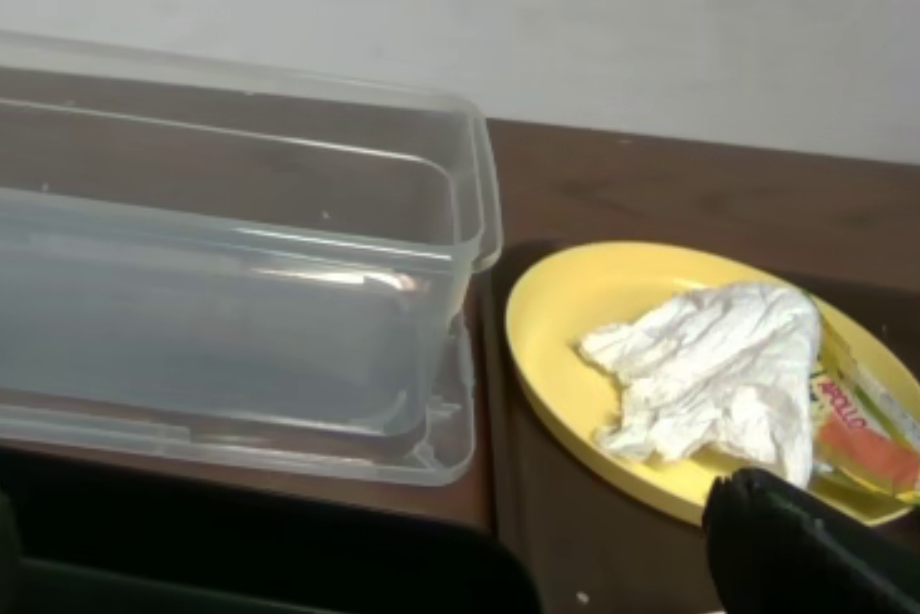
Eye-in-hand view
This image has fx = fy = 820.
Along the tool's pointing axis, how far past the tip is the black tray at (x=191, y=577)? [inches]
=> Around 4.5 in forward.
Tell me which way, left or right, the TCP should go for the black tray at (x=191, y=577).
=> Left.
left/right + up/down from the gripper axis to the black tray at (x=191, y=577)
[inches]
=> Move 2.1 in left and 5.6 in down.
